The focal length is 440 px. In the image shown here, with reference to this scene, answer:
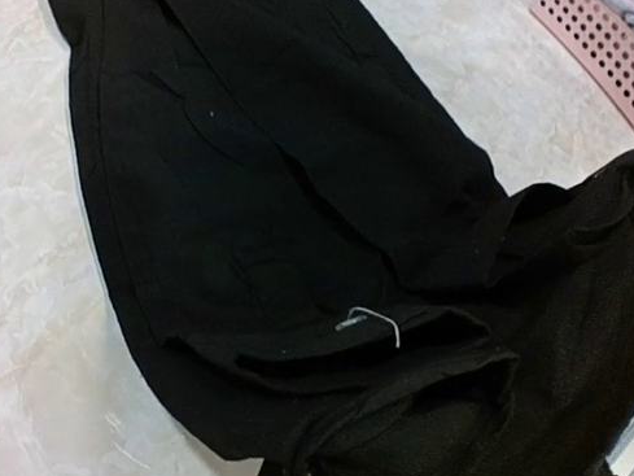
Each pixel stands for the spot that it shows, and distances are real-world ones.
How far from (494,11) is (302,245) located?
0.392 meters

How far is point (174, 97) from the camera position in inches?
10.62

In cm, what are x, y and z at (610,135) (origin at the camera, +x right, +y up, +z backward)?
(30.9, 10.7, -38.8)

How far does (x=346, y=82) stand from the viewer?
286mm

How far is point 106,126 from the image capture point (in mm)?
251

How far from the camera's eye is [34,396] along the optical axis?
185mm

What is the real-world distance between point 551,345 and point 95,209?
24.8 cm

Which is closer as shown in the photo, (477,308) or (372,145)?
(477,308)

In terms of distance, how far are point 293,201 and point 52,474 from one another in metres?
0.201

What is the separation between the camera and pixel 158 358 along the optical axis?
0.659ft

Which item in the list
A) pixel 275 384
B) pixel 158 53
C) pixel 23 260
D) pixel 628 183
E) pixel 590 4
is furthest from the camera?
pixel 590 4

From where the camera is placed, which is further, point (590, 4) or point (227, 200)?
point (590, 4)

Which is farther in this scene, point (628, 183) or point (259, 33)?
point (259, 33)

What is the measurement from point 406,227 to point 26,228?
0.228 meters

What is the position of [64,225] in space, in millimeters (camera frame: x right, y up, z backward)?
(-147, 8, -228)

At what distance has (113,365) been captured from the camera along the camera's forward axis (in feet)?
0.667

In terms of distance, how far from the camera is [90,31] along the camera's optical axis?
0.921ft

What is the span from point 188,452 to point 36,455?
81 millimetres

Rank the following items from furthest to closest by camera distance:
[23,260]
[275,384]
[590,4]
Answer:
[590,4] → [23,260] → [275,384]

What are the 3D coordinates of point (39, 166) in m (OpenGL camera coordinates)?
(-0.176, 0.046, -0.240)

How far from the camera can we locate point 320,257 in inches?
9.58

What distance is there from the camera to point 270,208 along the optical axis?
0.251 meters

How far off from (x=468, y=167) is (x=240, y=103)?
0.512 ft
